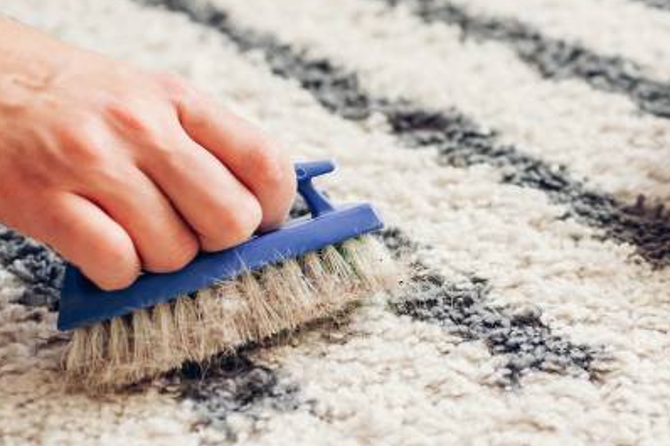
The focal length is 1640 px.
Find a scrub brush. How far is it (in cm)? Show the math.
Position in the image: (228, 295)
Edge pixels: (66, 355), (379, 228)
Size in the image = √((379 − 66)² + (355 − 228)²) = 338 px
True size ≈ 12.8 cm
Depth = focal length × true size ÷ size in the image = 1640 × 12.8 ÷ 338 = 62.1 cm
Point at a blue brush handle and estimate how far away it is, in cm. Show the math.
Position in the image: (224, 261)
Edge pixels: (59, 318), (369, 204)
Size in the image = √((369 − 59)² + (318 − 204)²) = 330 px
True size ≈ 12.5 cm
Depth = focal length × true size ÷ size in the image = 1640 × 12.5 ÷ 330 = 62.1 cm
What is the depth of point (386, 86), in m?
0.783
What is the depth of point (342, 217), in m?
0.632
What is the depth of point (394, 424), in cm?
60.3
